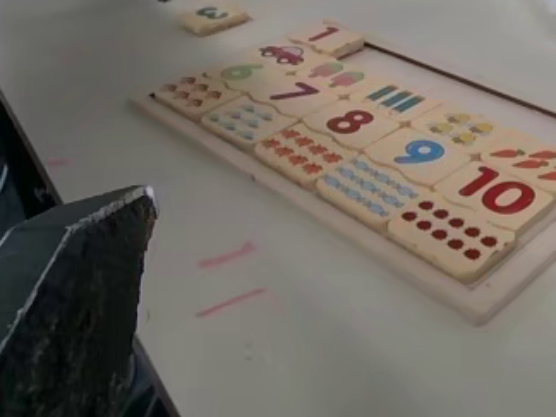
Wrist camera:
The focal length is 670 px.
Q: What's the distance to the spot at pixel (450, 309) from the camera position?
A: approx. 8.0 inches
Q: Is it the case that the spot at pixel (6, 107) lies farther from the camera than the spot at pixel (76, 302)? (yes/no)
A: yes
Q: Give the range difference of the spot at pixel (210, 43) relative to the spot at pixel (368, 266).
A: approx. 6.2 inches
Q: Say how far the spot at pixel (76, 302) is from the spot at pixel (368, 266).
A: approx. 6.1 inches
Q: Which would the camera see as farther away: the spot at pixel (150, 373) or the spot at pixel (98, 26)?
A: the spot at pixel (98, 26)
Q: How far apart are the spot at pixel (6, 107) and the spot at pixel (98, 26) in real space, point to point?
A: approx. 3.8 inches
